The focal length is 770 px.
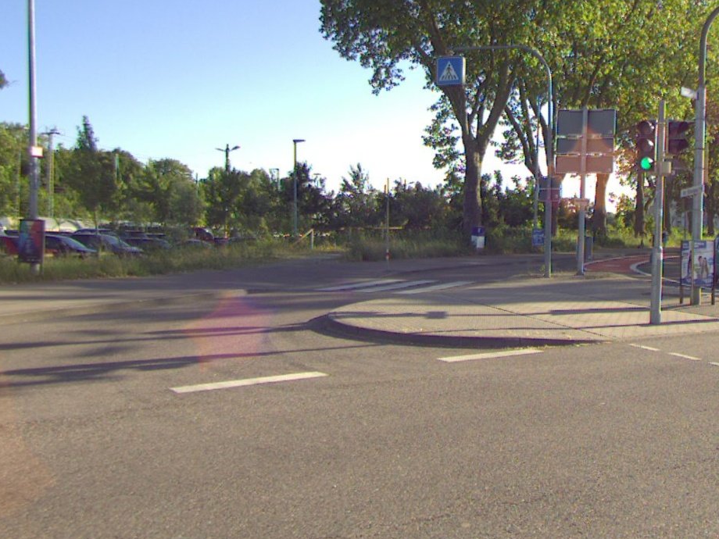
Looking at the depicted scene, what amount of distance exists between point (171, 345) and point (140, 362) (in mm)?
1114

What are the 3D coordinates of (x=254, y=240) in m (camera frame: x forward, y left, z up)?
(29.60, 3.86, 1.07)

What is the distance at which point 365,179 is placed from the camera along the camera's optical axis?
162ft

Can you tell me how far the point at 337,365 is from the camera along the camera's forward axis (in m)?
8.14

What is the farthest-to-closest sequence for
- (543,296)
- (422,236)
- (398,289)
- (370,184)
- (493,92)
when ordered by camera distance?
(370,184) → (493,92) → (422,236) → (398,289) → (543,296)

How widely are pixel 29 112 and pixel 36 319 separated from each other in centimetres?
716

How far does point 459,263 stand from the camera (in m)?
27.4

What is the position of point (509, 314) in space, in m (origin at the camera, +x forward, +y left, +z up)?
(12.13, -2.40, -0.69)

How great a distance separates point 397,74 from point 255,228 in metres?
11.8

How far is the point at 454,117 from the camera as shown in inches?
1506

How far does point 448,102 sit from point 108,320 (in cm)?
2940

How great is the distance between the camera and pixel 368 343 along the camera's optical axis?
31.5ft

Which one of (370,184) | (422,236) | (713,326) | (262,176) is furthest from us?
(370,184)

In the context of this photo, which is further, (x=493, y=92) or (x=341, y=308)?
(x=493, y=92)

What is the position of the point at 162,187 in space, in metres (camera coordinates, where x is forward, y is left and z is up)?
(37.64, 9.19, 3.79)

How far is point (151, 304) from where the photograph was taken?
13.8 meters

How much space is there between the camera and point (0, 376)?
304 inches

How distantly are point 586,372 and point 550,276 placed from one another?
12.2 meters

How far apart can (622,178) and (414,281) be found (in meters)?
49.1

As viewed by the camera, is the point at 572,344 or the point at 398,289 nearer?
the point at 572,344

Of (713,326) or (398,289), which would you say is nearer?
(713,326)

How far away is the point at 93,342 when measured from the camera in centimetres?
964

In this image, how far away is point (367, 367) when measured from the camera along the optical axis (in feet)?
26.3
